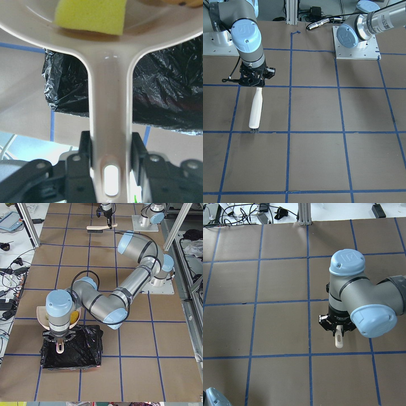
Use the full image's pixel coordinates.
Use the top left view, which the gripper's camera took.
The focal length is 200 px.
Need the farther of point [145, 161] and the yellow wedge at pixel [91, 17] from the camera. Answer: The yellow wedge at pixel [91, 17], by depth.
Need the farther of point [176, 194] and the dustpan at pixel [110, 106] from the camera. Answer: The dustpan at pixel [110, 106], by depth.
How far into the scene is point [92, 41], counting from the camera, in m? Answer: Close to 0.139 metres.
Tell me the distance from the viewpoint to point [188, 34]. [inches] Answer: Maybe 4.9 inches.
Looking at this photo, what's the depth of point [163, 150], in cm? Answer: Somewhere near 51.5 centimetres.
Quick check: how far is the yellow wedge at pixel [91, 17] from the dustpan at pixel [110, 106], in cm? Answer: Around 6.6 centimetres, point to point.
